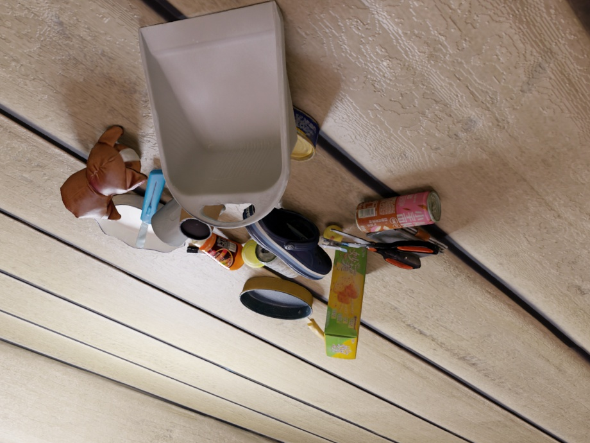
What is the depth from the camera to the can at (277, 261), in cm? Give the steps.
Edge pixels: (255, 250), (296, 276)
Real size parallel to the image plane ≈ 10.6 cm
Size in the image = sqrt((296 - 255)^2 + (276 - 250)^2) = 49 px
Focal length ≈ 590 px
Distance = focal length * real size / size in the image = 590 * 10.6 / 49 = 127.6 cm
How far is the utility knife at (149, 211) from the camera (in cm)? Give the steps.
Edge pixels: (158, 169), (141, 248)
Real size parallel to the image plane ≈ 16.6 cm
Size in the image = sqrt((158 - 141)^2 + (248 - 169)^2) = 81 px
Distance = focal length * real size / size in the image = 590 * 16.6 / 81 = 120.9 cm
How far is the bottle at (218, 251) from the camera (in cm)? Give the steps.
Edge pixels: (190, 242), (242, 265)
Real size parallel to the image plane ≈ 12.9 cm
Size in the image = sqrt((242 - 190)^2 + (265 - 242)^2) = 57 px
Distance = focal length * real size / size in the image = 590 * 12.9 / 57 = 133.5 cm
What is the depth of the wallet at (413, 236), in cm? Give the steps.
Edge pixels: (365, 235), (448, 248)
Real size parallel to the image plane ≈ 16.4 cm
Size in the image = sqrt((448 - 365)^2 + (248 - 235)^2) = 84 px
Distance = focal length * real size / size in the image = 590 * 16.4 / 84 = 115.2 cm
